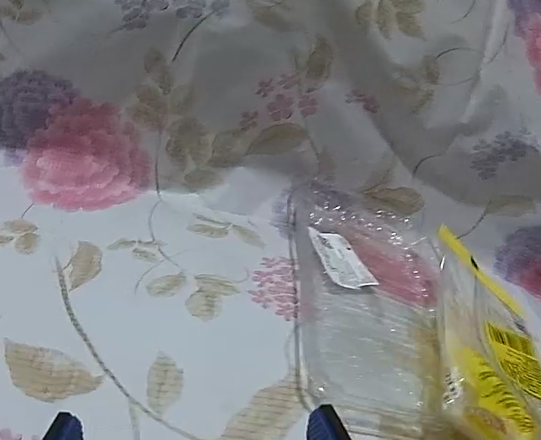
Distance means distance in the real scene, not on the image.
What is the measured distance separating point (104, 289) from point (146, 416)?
8.9cm

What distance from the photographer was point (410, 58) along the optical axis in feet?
1.074

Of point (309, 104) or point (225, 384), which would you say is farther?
point (309, 104)

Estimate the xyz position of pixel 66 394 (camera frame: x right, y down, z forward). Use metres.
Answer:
(-0.090, 0.076, 0.171)

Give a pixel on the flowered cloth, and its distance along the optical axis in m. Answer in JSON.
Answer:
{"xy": [122, 271], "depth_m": 0.254}

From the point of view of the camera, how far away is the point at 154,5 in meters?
0.278

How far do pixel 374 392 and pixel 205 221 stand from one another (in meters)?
0.175

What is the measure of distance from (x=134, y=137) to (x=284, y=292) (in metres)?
0.170

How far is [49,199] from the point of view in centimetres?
30.7

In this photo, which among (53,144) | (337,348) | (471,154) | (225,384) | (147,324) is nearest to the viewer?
(225,384)

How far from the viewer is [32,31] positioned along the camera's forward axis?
0.887 ft

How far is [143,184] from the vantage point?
0.353m

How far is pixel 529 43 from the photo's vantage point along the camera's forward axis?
33.4 cm

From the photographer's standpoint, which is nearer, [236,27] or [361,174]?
[236,27]

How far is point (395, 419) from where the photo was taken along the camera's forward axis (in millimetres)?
210

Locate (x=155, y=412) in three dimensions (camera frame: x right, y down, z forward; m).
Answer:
(-0.049, 0.083, 0.175)

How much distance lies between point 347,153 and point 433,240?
0.412 ft

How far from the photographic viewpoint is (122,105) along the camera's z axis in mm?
318
